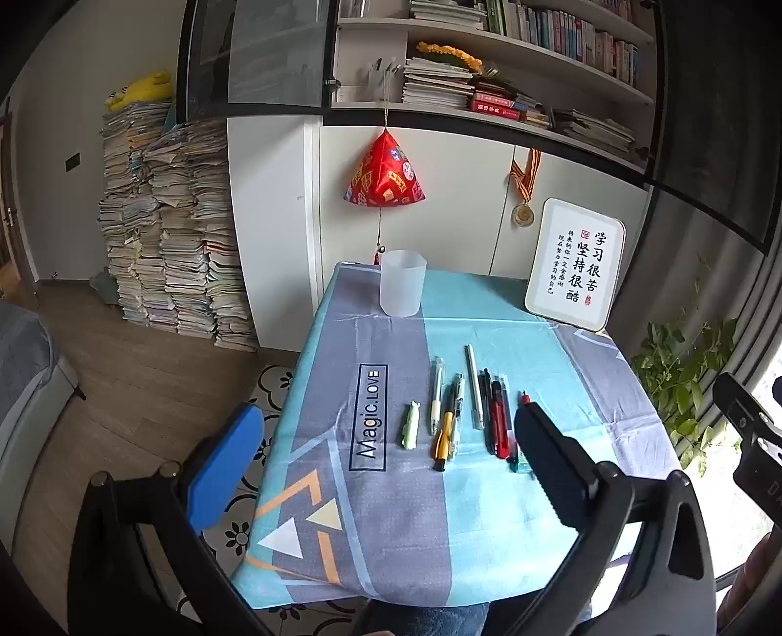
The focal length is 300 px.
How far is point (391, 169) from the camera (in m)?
0.619
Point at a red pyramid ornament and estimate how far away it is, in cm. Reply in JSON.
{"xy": [384, 179], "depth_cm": 60.4}
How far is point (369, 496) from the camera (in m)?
0.265
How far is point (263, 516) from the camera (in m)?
0.230
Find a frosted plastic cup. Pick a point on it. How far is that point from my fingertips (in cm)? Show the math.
Where the fingertips would meet: pixel (392, 397), depth ≈ 13.1 cm
Frosted plastic cup: pixel (403, 270), depth ≈ 46.1 cm
Ahead = object depth - fingertip depth = 46.1 - 13.1 = 33.0 cm
Right of the fingertips ≈ 1.7 cm
Down from the fingertips ≈ -11.1 cm
Total distance = √(ahead² + right² + down²) = √(33.0² + 1.7² + (-11.1)²) = 34.9 cm
